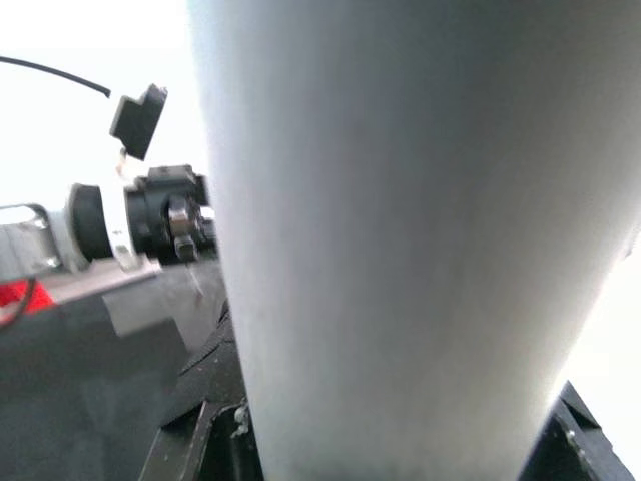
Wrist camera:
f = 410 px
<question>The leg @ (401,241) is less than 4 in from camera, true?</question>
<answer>Yes.</answer>
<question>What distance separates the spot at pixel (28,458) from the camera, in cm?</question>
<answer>~25.2 cm.</answer>
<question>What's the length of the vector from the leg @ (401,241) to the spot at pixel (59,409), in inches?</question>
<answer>~12.9 in.</answer>
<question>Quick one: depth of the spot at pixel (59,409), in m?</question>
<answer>~0.281 m.</answer>
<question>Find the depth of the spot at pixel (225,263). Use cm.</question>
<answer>~5.7 cm.</answer>
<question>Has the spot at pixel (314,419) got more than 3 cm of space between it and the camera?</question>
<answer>Yes.</answer>
